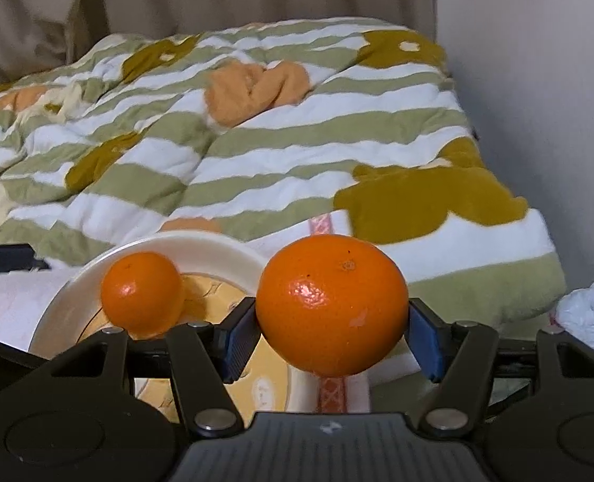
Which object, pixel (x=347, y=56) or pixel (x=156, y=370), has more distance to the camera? pixel (x=347, y=56)
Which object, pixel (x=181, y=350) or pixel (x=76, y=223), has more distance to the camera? pixel (x=76, y=223)
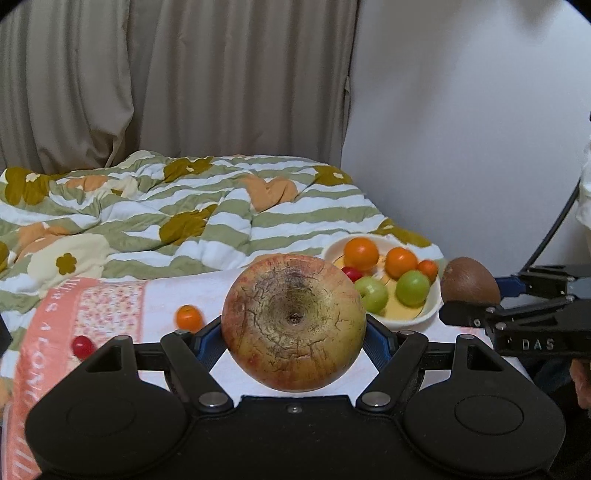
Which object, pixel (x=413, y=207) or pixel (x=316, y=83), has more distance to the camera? pixel (x=316, y=83)
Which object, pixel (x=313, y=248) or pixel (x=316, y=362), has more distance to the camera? pixel (x=313, y=248)
